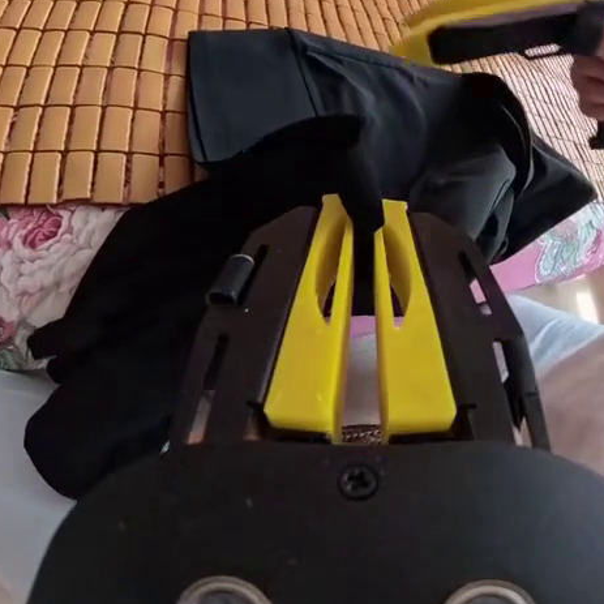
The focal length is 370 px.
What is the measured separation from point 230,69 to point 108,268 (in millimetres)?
207

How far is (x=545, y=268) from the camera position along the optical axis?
0.450m

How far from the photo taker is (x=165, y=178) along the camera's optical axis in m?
0.277

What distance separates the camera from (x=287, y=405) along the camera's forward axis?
2.89 inches

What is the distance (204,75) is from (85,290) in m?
0.210

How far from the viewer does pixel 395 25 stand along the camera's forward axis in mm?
412

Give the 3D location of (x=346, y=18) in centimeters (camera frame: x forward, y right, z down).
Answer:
(38.0, 4.5, -36.5)

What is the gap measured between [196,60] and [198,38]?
0.096ft

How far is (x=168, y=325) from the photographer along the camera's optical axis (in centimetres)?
24.9

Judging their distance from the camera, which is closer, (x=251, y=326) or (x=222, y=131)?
(x=251, y=326)

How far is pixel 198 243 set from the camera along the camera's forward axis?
26.4 cm

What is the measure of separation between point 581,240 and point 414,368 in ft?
1.942

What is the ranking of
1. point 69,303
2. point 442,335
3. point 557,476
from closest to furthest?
1. point 557,476
2. point 442,335
3. point 69,303

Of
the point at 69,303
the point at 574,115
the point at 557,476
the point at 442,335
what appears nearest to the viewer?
the point at 557,476

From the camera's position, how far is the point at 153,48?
0.282 m

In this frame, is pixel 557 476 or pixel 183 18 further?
pixel 183 18

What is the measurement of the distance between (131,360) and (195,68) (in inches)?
9.88

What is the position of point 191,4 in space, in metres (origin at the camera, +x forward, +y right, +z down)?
(0.301, -0.138, -0.303)

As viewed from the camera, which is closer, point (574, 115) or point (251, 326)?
point (251, 326)

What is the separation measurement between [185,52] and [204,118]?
0.085 m

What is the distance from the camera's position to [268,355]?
0.262 ft

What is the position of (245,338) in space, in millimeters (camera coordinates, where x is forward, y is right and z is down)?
(83, -12, 8)

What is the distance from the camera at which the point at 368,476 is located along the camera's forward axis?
58 mm
